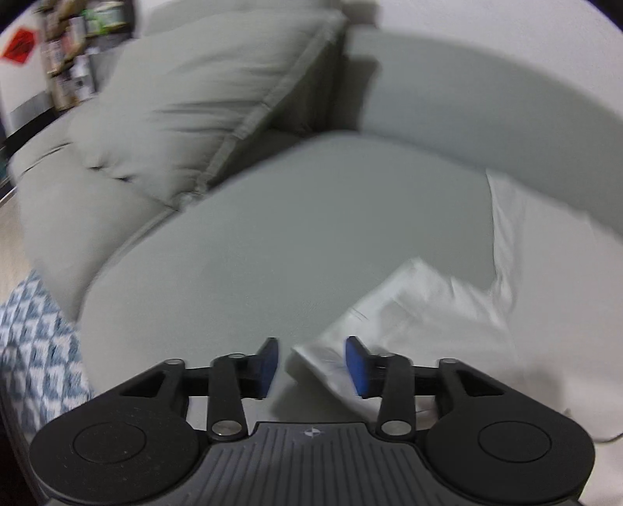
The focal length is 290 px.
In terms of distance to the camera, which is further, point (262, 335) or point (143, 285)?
point (143, 285)

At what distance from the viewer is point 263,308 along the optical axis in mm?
243

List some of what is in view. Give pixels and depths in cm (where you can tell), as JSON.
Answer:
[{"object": "grey sofa seat", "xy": [292, 241], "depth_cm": 30.8}, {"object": "blue patterned rug", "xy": [34, 350]}]

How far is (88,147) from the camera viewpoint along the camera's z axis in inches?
19.71

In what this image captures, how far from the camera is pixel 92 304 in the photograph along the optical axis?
0.245m

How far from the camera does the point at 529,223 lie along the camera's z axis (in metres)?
0.330

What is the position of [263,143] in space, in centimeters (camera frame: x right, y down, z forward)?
(-10.0, -25.9, 52.5)

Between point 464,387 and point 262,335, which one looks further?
point 262,335

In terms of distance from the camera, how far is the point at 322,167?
1.443 feet

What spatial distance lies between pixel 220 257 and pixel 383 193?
23.1 cm

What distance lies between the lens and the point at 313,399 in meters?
0.182

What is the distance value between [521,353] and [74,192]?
2.486 feet

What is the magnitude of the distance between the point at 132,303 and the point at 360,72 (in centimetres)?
60.9

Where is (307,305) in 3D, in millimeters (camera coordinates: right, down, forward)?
(-5, 26, 245)

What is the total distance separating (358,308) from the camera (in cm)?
22.8

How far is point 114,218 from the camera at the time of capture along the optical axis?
1.205 feet

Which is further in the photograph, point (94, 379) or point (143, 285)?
point (143, 285)

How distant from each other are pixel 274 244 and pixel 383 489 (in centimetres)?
28.0
